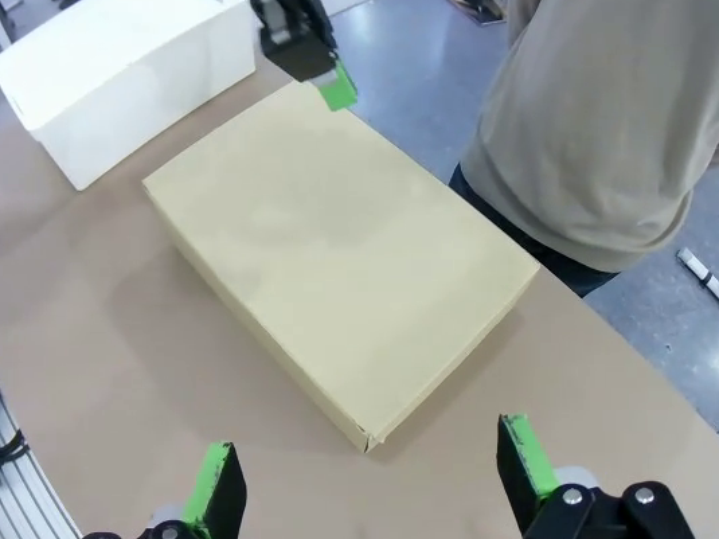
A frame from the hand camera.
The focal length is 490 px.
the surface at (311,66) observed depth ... 273 millimeters
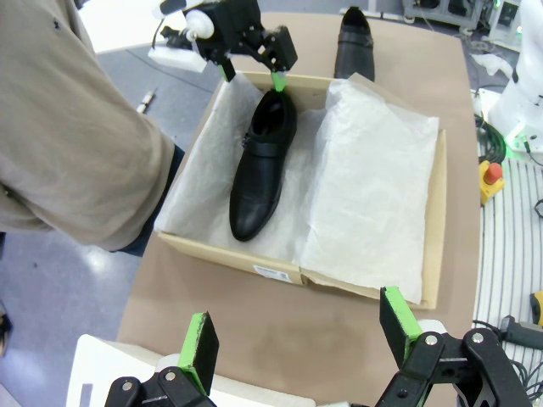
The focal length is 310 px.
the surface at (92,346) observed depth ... 353 millimeters
